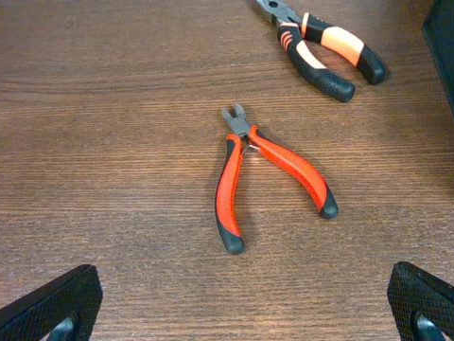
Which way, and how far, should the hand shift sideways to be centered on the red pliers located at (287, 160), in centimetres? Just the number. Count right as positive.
2.7
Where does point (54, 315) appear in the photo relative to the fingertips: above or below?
below
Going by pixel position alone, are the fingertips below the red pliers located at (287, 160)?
yes
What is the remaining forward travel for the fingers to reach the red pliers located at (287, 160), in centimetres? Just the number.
11.4
